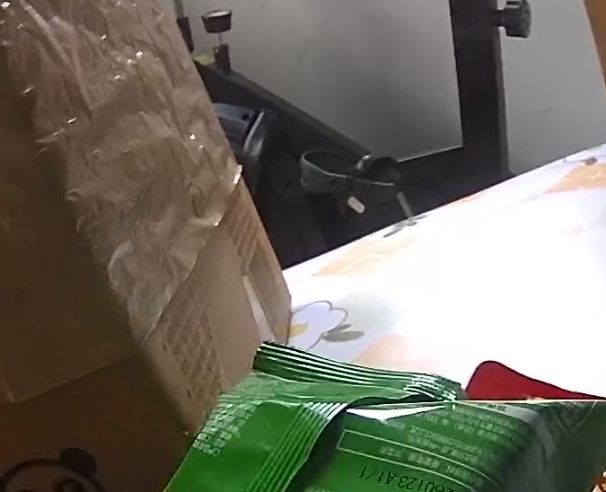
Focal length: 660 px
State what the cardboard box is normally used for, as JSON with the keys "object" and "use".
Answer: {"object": "cardboard box", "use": "storing or shipping goods"}
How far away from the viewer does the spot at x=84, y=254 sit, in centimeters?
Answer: 16.9
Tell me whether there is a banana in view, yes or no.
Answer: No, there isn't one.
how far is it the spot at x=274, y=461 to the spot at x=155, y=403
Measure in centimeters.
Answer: 6.7
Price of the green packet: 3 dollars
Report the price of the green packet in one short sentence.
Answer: The green packet costs 3 dollars.
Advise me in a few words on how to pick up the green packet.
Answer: Grip it gently, without crushing it.
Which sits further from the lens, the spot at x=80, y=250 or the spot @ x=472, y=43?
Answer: spot @ x=472, y=43
